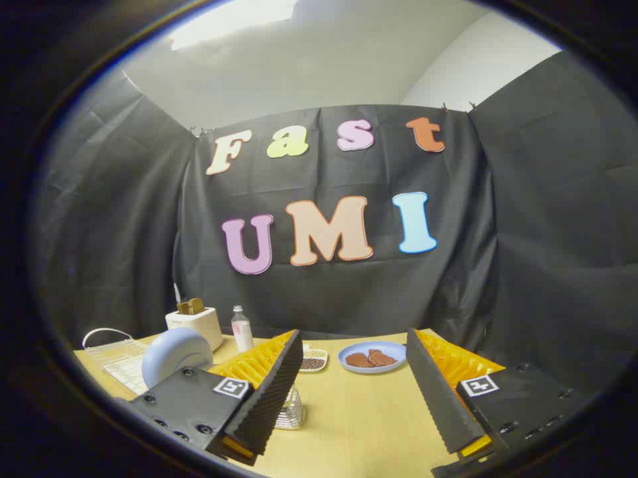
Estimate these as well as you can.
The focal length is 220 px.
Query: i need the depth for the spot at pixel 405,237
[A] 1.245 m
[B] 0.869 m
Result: [B]
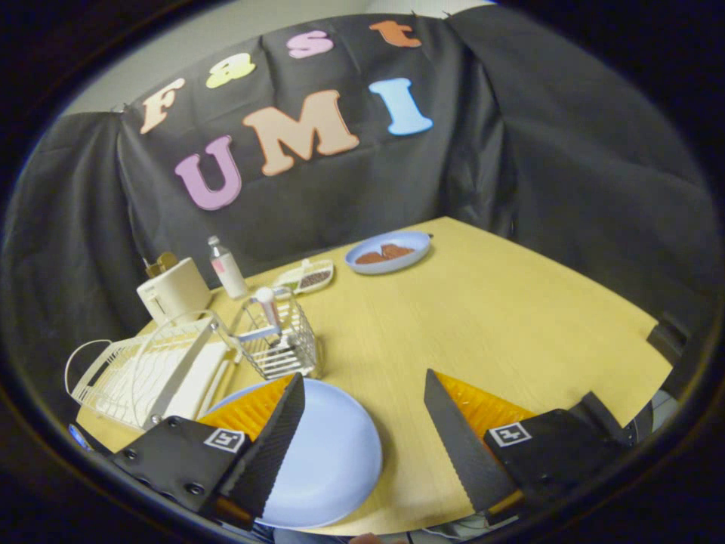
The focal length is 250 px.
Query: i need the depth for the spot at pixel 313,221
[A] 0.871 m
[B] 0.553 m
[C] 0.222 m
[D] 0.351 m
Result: [A]
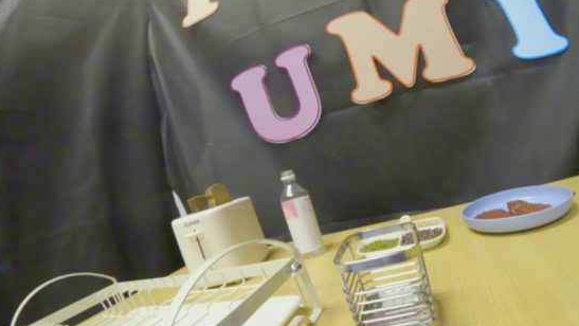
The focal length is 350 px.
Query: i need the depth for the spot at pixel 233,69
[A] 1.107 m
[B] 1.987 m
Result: [A]
